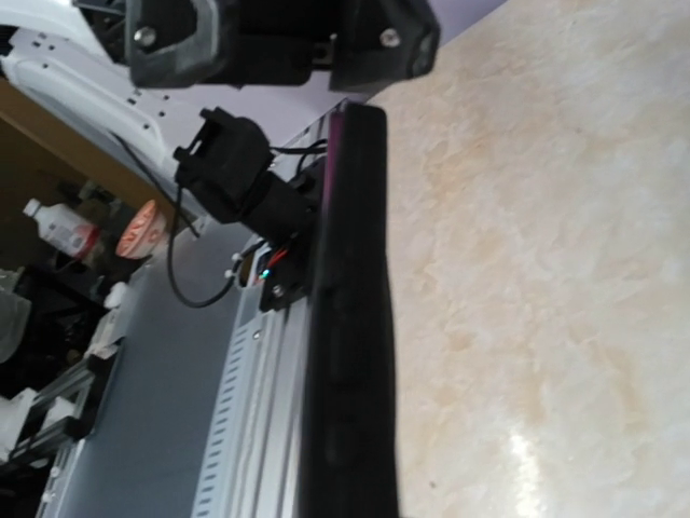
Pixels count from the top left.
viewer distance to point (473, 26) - 22.3 inches
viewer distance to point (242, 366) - 20.3 inches
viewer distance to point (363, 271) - 3.5 inches
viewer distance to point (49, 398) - 35.9 inches
